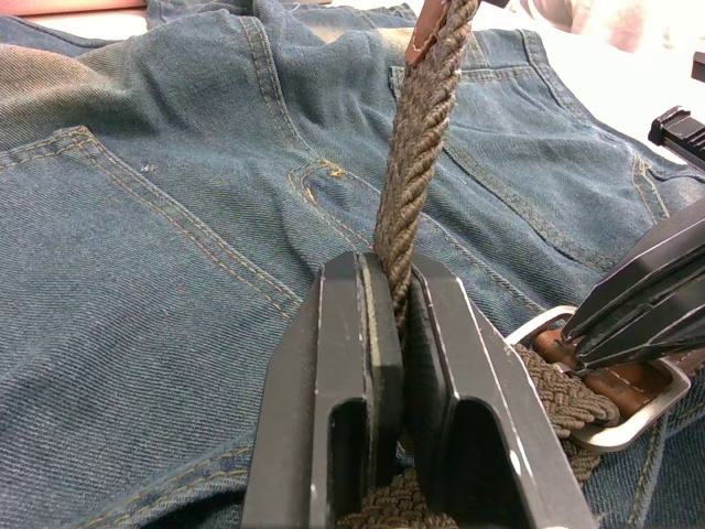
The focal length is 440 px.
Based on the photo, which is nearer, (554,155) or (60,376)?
(60,376)

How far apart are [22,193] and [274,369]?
0.161 m

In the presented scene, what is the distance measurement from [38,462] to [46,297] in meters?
0.054

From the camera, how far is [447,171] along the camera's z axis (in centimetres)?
24.5

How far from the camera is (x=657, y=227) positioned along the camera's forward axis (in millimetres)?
135

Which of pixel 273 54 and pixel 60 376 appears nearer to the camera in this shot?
pixel 60 376

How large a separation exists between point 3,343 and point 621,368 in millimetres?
185

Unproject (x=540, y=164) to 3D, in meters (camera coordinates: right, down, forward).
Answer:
(0.120, -0.062, 0.272)

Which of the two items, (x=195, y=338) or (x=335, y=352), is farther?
(x=195, y=338)

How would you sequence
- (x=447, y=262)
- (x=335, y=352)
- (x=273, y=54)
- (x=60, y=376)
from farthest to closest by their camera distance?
(x=273, y=54), (x=447, y=262), (x=60, y=376), (x=335, y=352)

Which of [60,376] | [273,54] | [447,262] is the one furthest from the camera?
[273,54]

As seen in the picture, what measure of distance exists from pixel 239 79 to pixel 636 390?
228 millimetres

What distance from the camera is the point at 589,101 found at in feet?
1.256

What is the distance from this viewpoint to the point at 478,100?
1.031ft

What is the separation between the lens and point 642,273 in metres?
0.127

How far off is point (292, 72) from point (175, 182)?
0.338 feet

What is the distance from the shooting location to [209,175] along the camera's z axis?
19.3 cm

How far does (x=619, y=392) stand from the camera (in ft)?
0.420

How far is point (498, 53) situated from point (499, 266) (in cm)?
25.5

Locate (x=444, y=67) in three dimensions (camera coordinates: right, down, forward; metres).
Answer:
(0.015, -0.032, 0.071)

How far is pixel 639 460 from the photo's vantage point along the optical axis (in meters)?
0.125

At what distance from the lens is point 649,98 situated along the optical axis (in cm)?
42.3

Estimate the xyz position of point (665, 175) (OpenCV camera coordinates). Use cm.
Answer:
(21.1, -5.8, 28.4)
